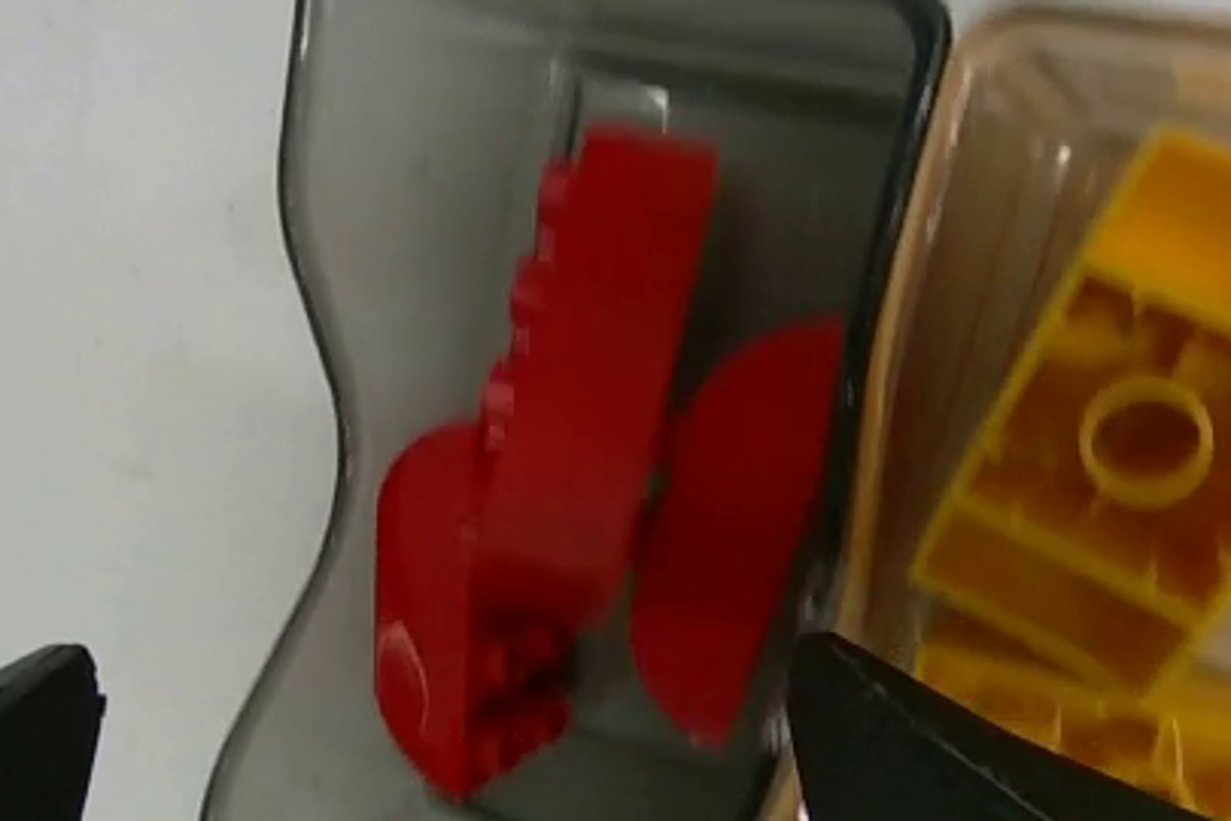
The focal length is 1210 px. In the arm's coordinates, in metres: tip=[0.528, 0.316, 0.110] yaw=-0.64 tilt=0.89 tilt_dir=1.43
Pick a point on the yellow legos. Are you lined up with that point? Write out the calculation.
Yellow legos: at (1162, 421)
Going straight down, the gripper lands at: (578, 606)
Gap right in the image ≈ 0.077 m
Gap up in the image ≈ 0.030 m
Image right, in the arm's axes = (cos(yaw), sin(yaw)) = (cos(-0.64), sin(-0.64)) = (0.802, -0.597)
Image up, in the arm's axes = (-sin(yaw), cos(yaw)) = (0.597, 0.802)
Move = gap right × image right + gap up × image up = 0.077 × (0.802, -0.597) + 0.030 × (0.597, 0.802) = (0.080, -0.022) m
Target = tip + move = (0.528, 0.316) + (0.080, -0.022) = (0.608, 0.294) m
Length of the move = √(0.080² + (-0.022)²) = 0.083 m
Lined up (within 0.02 m)? 0.083 ≥ 0.02, so no
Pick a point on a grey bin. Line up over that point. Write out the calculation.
Grey bin: at (420, 74)
Going straight down, the gripper lands at: (578, 606)
Gap right in the image ≈ -0.018 m
Gap up in the image ≈ 0.078 m
Image right, in the arm's axes = (cos(yaw), sin(yaw)) = (cos(-0.64), sin(-0.64)) = (0.802, -0.597)
Image up, in the arm's axes = (-sin(yaw), cos(yaw)) = (0.597, 0.802)
Move = gap right × image right + gap up × image up = -0.018 × (0.802, -0.597) + 0.078 × (0.597, 0.802) = (0.032, 0.073) m
Target = tip + move = (0.528, 0.316) + (0.032, 0.073) = (0.560, 0.389) m
Length of the move = √(0.032² + 0.073²) = 0.080 m
Lined up before the move (within 0.02 m)? 0.080 ≥ 0.02, so no
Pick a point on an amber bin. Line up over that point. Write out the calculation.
Amber bin: at (1086, 44)
Going straight down, the gripper lands at: (578, 606)
Gap right in the image ≈ 0.069 m
Gap up in the image ≈ 0.066 m
Image right, in the arm's axes = (cos(yaw), sin(yaw)) = (cos(-0.64), sin(-0.64)) = (0.802, -0.597)
Image up, in the arm's axes = (-sin(yaw), cos(yaw)) = (0.597, 0.802)
Move = gap right × image right + gap up × image up = 0.069 × (0.802, -0.597) + 0.066 × (0.597, 0.802) = (0.095, 0.012) m
Target = tip + move = (0.528, 0.316) + (0.095, 0.012) = (0.623, 0.328) m
Length of the move = √(0.095² + 0.012²) = 0.096 m
Lined up before the move (within 0.02 m)? 0.096 ≥ 0.02, so no
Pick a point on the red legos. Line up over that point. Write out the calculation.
Red legos: at (554, 469)
Going straight down, the gripper lands at: (578, 606)
Gap right in the image ≈ -0.001 m
Gap up in the image ≈ 0.022 m
Image right, in the arm's axes = (cos(yaw), sin(yaw)) = (cos(-0.64), sin(-0.64)) = (0.802, -0.597)
Image up, in the arm's axes = (-sin(yaw), cos(yaw)) = (0.597, 0.802)
Move = gap right × image right + gap up × image up = -0.001 × (0.802, -0.597) + 0.022 × (0.597, 0.802) = (0.012, 0.018) m
Target = tip + move = (0.528, 0.316) + (0.012, 0.018) = (0.540, 0.334) m
Length of the move = √(0.012² + 0.018²) = 0.022 m
Lined up before the move (within 0.02 m)? 0.022 ≥ 0.02, so no
